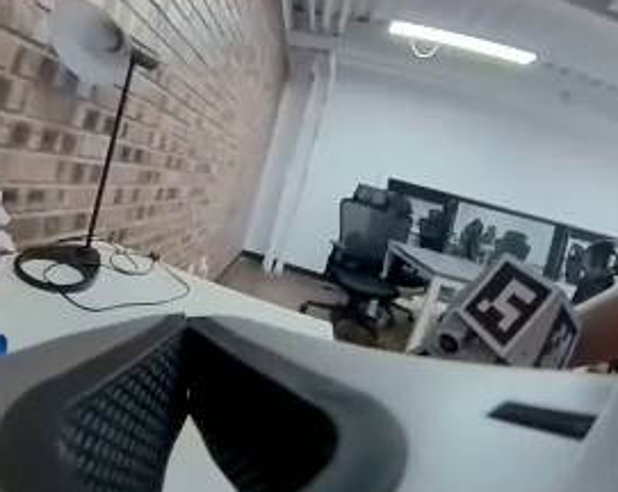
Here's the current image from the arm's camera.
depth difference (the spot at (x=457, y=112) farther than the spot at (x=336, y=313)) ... 0.62 m
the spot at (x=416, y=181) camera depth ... 3.89 m
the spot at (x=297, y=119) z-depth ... 3.68 m
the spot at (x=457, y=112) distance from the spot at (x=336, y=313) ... 2.51 m
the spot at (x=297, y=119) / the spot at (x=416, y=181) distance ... 1.46 m
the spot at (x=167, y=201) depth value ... 1.20 m
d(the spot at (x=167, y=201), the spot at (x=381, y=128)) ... 3.08 m
